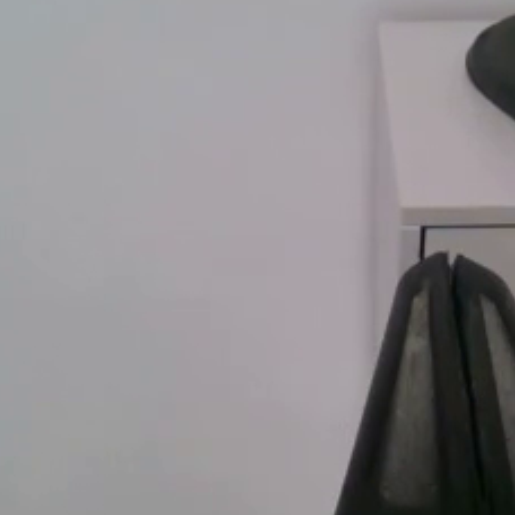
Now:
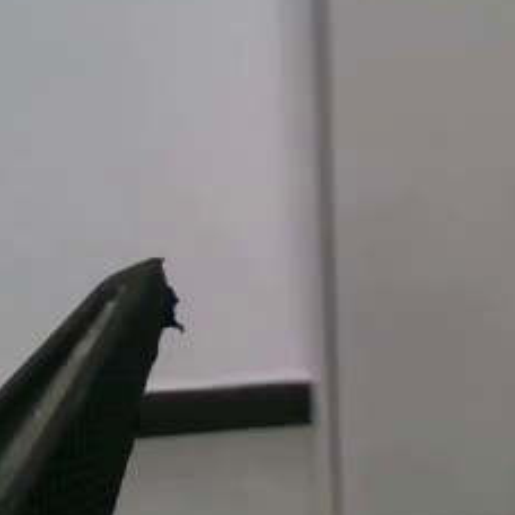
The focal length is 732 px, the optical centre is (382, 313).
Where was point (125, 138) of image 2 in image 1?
[225, 389]
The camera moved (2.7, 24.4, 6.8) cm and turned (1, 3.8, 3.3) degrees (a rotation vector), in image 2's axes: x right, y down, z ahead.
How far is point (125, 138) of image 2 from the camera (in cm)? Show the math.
Same point in image 1: (225, 389)
Lens distortion: small
Without the rotation = (225, 389) rotated by (-1, -3.8, -3.3) degrees = (178, 414)
Parallax in y = 414 − 138 = 276 px
Pixels from centre = 414 − 313 = 101 px
Depth = (focal length × move down − pixels from centre × move ahead) / parallax = (732 × 24.4 − 101 × 6.8) / 276 = (17860.8 − 686.8) / 276 = 17174 / 276 = 62.2 cm
